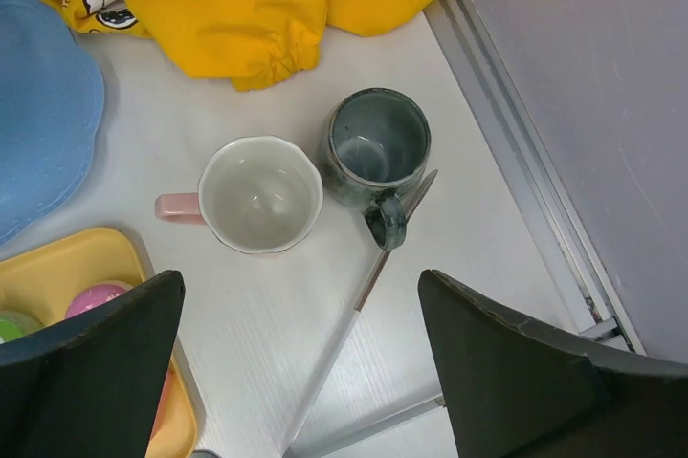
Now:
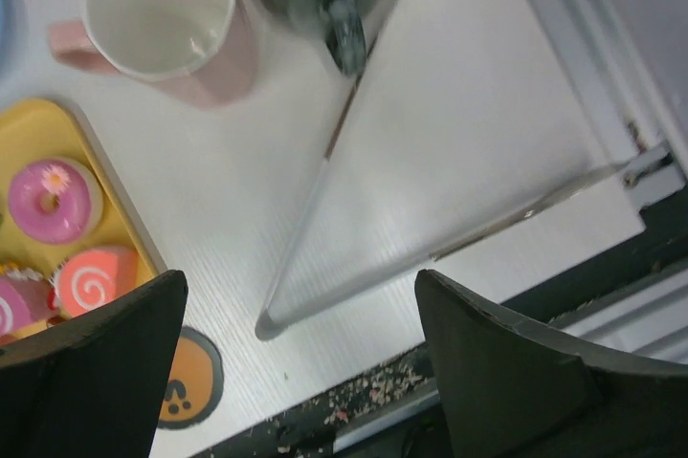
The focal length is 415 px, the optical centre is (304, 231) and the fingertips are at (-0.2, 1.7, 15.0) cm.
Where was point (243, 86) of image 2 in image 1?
[294, 242]
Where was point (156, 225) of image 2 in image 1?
[195, 356]
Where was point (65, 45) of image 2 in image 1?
[173, 210]
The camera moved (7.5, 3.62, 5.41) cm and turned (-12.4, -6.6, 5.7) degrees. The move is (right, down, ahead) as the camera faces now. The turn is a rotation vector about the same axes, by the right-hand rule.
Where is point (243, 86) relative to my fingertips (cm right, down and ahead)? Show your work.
Match in image 1: (294, 242)
Lens distortion: small
With the camera's turn undone = (294, 242) rotated by (12.4, 6.6, -5.7) degrees = (339, 150)
Disparity in x = 339 - 243 = 96 px
Pixels from centre = 339 - 304 = 35 px
Depth = (focal length * move right - pixels from centre * move ahead) / disparity = (415 * 7.5 - 35 * 5.41) / 96 = (3112.5 - 189.35) / 96 = 2923.15 / 96 = 30.4 cm
Right of the camera = (x - centre x) * depth / focal length = (243 - 304) * 30.4 / 415 = -4.5 cm
Down from the camera = (y - centre y) * depth / focal length = (86 - 231) * 30.4 / 415 = -10.6 cm
Offset = (right, down, depth) - fingertips = (-4.5, -10.6, 30.4) - (-0.2, 1.7, 15.0) = (-4.3, -12.3, 15.4) cm
Between the fingers? no
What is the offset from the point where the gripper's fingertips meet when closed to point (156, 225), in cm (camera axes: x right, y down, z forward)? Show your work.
Match in image 1: (195, 356)
Lens distortion: small
With the camera's turn undone = (195, 356) rotated by (12.4, 6.6, -5.7) degrees = (256, 268)
Disparity in x = 256 - 156 = 100 px
Pixels from centre = 256 - 304 = -48 px
Depth = (focal length * move right - pixels from centre * move ahead) / disparity = (415 * 7.5 - (-48) * 5.41) / 100 = (3112.5 - (-259.68)) / 100 = 3372.18 / 100 = 33.7 cm
Right of the camera = (x - centre x) * depth / focal length = (156 - 304) * 33.7 / 415 = -12.0 cm
Down from the camera = (y - centre y) * depth / focal length = (225 - 231) * 33.7 / 415 = -0.5 cm
Offset = (right, down, depth) - fingertips = (-12.0, -0.5, 33.7) - (-0.2, 1.7, 15.0) = (-11.8, -2.2, 18.7) cm
Between the fingers? no
